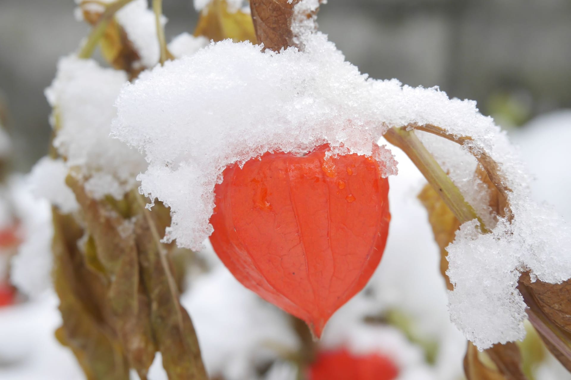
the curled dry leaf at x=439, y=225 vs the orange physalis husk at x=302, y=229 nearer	orange physalis husk
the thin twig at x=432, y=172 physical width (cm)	0.5
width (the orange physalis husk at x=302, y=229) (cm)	4.7
